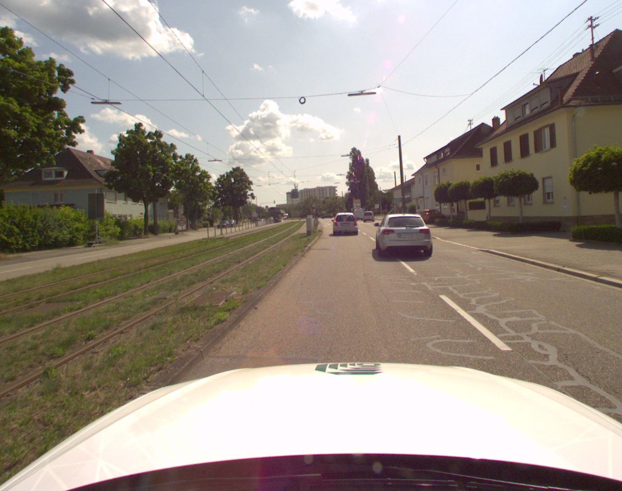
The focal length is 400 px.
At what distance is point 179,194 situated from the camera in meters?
72.9

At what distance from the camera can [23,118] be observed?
20093mm

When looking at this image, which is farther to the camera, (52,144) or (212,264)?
(52,144)

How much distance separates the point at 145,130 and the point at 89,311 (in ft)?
134

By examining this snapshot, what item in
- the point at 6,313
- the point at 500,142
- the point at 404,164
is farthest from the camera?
the point at 404,164

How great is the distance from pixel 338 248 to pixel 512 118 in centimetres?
2002

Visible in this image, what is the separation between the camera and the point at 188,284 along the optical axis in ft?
32.8

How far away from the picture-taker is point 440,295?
727cm

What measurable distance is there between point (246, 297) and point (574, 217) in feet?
66.7

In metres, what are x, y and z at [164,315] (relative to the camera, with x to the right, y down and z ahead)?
(-2.35, 1.10, 6.85)

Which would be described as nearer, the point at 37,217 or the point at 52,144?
the point at 52,144

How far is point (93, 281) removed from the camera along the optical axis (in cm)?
1157

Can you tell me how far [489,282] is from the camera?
824cm

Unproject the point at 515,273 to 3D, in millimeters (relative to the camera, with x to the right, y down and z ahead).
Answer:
(4892, 654, 9211)

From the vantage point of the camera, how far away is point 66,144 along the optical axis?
26170 mm

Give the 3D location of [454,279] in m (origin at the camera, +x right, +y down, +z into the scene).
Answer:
(3.25, 0.74, 8.84)

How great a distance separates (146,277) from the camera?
11.7 meters

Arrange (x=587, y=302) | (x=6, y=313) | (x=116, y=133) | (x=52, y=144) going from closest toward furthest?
(x=587, y=302) < (x=6, y=313) < (x=52, y=144) < (x=116, y=133)

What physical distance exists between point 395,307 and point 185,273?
7.55m

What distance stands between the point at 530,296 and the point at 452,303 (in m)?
1.48

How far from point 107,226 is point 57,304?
30.4m

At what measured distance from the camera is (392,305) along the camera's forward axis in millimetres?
6682

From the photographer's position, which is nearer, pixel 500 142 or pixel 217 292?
pixel 217 292
